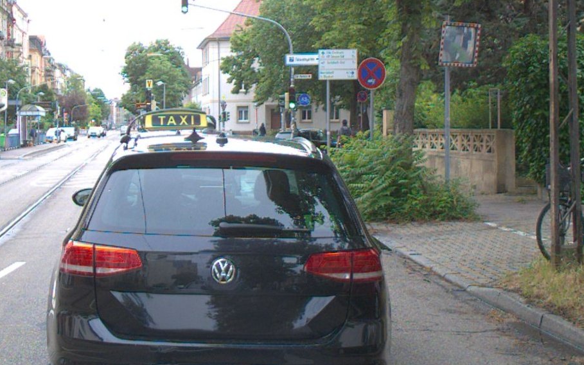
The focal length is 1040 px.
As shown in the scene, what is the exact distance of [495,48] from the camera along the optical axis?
23574mm

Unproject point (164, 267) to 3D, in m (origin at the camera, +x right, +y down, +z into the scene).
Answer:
(-0.57, 0.36, 4.65)

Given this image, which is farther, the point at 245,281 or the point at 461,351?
the point at 461,351

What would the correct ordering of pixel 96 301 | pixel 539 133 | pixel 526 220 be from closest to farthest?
1. pixel 96 301
2. pixel 526 220
3. pixel 539 133

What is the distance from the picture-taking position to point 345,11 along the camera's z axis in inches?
1827

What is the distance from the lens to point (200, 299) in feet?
15.4

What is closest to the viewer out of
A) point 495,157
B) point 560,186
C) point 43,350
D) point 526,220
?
point 43,350

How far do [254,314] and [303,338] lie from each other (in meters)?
0.24

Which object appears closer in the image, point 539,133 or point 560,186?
point 560,186

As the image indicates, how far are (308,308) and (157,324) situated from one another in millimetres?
683

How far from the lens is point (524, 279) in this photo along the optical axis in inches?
410

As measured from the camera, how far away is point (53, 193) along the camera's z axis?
2386 centimetres

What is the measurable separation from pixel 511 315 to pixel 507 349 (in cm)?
158

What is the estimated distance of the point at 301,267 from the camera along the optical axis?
15.8 feet

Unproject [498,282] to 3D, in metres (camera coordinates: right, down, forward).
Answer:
(2.08, 0.96, 10.81)

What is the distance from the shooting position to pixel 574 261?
33.0 feet

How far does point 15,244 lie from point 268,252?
9291 millimetres

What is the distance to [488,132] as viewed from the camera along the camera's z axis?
25013 millimetres

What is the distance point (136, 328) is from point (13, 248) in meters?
8.72

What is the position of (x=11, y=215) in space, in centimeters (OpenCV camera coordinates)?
(-487, 56, 1775)

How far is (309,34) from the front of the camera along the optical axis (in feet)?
188

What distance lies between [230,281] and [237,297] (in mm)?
124
